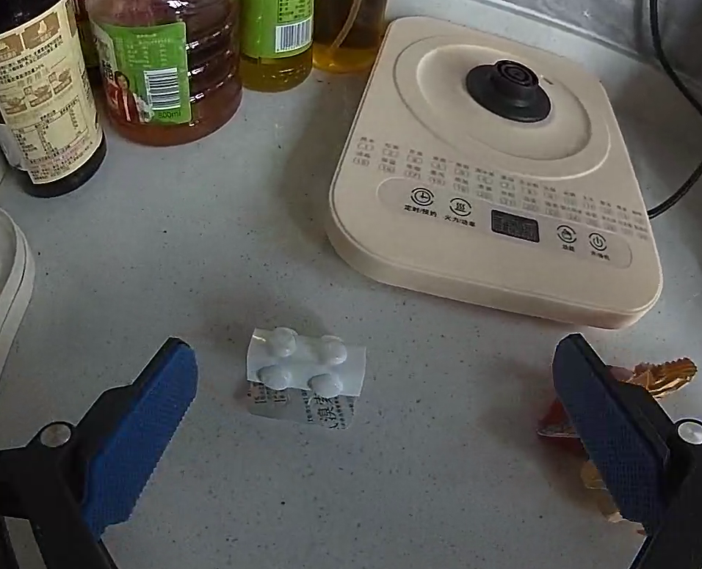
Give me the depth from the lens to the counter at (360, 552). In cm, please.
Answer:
Approximately 14.3 cm.
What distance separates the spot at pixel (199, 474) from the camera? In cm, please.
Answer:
Approximately 15.0 cm.
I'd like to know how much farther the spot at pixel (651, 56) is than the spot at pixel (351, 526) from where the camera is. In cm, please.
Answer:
Approximately 12.3 cm.
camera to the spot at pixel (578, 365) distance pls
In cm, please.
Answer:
Approximately 9.8 cm.
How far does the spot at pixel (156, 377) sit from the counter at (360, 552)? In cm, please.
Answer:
Approximately 10.1 cm.
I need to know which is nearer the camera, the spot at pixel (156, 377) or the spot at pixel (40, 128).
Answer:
The spot at pixel (156, 377).
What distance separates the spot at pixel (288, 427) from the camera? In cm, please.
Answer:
Approximately 16.5 cm.
